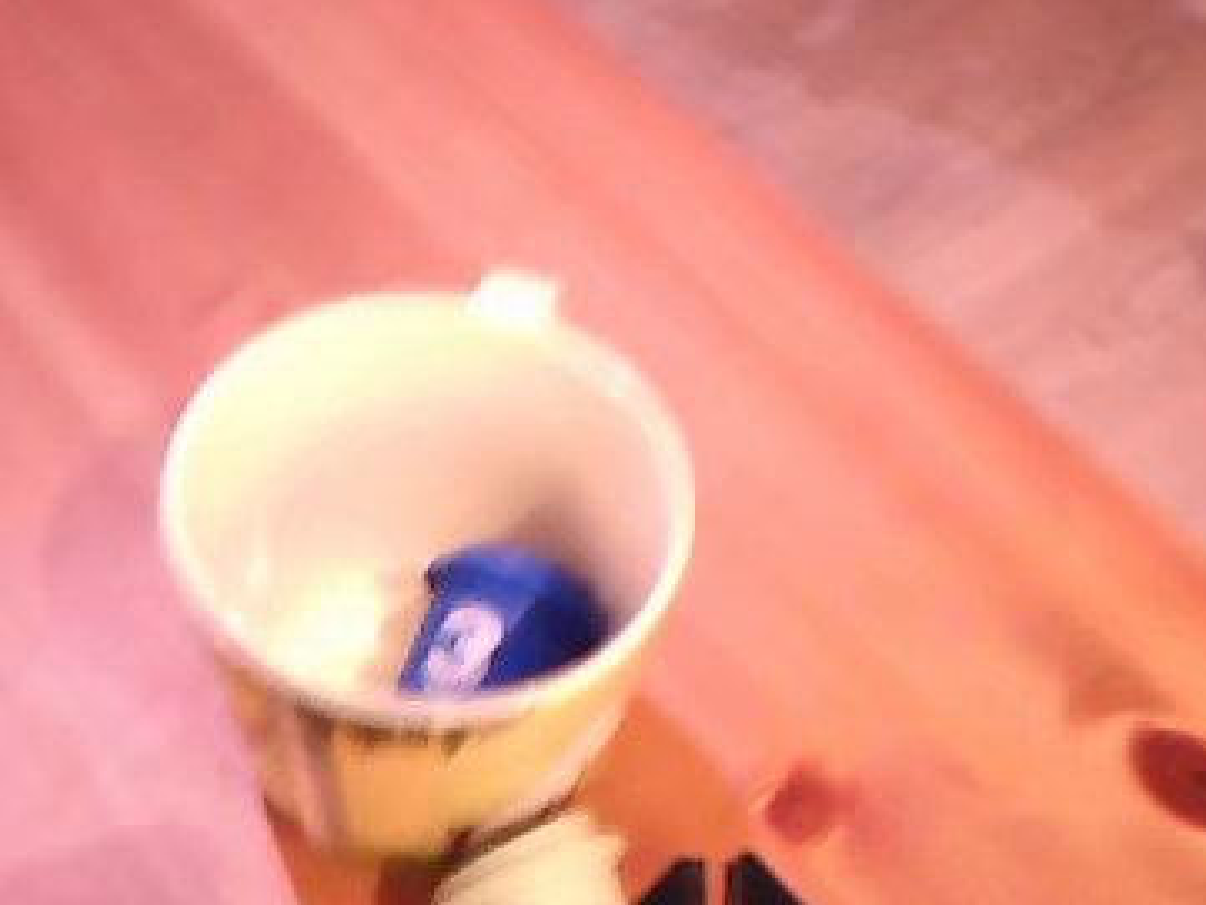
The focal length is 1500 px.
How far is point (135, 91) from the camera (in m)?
0.38
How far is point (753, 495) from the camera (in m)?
0.34
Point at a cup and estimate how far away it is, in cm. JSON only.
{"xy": [409, 425], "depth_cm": 27.2}
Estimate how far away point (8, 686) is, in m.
0.29
